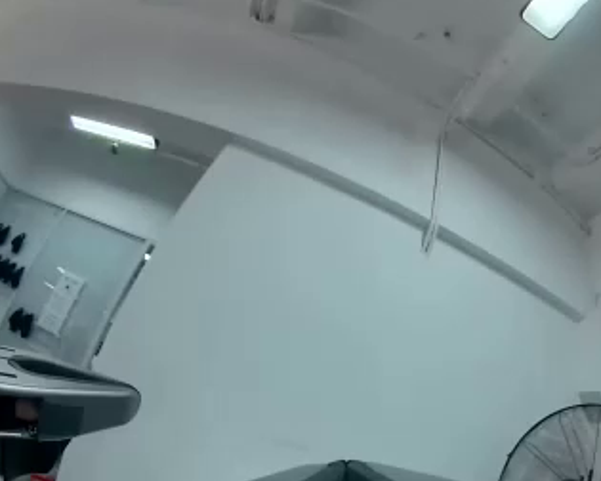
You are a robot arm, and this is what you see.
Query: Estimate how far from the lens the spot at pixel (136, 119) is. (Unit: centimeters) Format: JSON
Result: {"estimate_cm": 149.7}
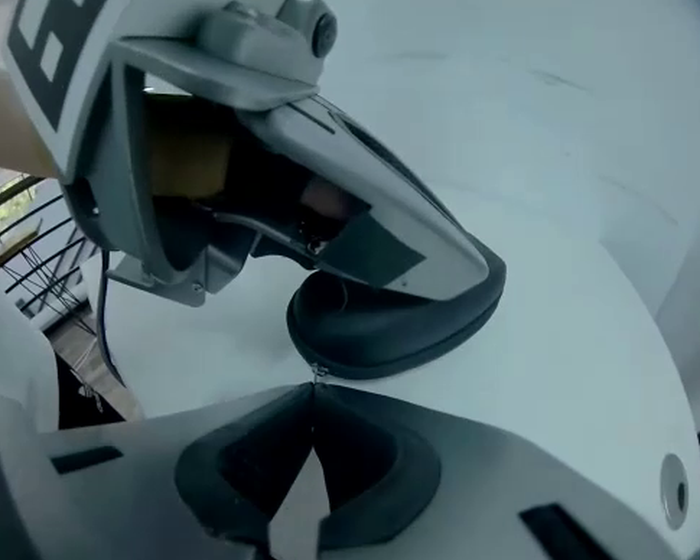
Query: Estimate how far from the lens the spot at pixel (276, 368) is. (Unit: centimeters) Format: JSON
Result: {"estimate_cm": 14.3}
